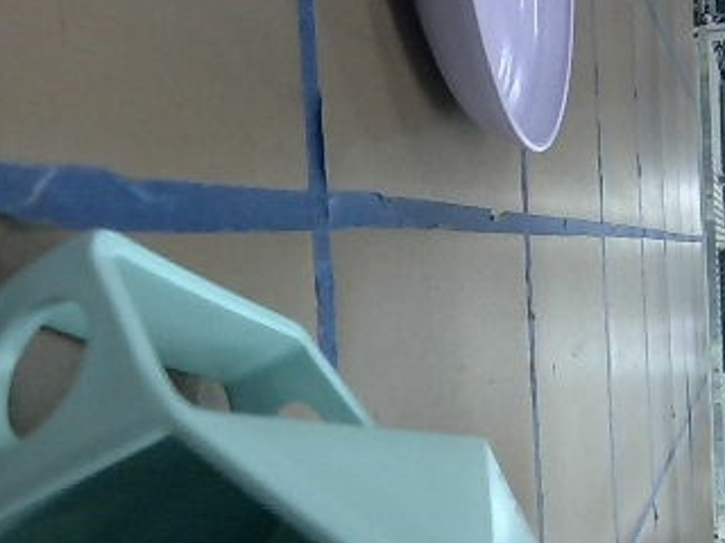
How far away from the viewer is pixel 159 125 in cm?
19.8

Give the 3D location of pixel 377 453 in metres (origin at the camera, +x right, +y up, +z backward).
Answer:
(0.002, -0.026, -0.149)

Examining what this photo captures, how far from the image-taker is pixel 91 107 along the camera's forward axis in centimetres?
17.9

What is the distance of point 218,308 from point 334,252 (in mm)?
98

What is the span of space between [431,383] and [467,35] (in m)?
0.112

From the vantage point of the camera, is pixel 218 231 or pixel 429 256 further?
pixel 429 256

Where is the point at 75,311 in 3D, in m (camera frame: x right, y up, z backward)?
(-0.042, -0.006, -0.153)

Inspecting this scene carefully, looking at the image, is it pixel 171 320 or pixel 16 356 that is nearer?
pixel 16 356

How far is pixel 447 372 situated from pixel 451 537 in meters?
0.231

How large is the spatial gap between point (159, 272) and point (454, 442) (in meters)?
0.060

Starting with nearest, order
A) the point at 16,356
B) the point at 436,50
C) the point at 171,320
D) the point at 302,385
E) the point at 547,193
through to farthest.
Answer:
1. the point at 16,356
2. the point at 171,320
3. the point at 302,385
4. the point at 436,50
5. the point at 547,193

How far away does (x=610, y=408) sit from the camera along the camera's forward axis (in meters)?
0.708

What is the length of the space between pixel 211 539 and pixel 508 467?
26.2 cm

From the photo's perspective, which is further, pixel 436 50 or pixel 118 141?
pixel 436 50

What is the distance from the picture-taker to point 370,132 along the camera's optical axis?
11.93 inches

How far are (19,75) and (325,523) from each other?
0.090 m

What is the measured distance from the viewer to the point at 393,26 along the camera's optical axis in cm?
32.4

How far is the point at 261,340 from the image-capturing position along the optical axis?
0.194 metres

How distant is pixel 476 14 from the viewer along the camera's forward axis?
0.308 metres

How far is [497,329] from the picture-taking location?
43.1 centimetres

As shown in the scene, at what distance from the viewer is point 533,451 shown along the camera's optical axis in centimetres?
48.5

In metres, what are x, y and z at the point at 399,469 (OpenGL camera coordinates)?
(0.005, -0.028, -0.148)

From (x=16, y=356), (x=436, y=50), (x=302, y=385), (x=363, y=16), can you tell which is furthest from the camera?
(x=436, y=50)
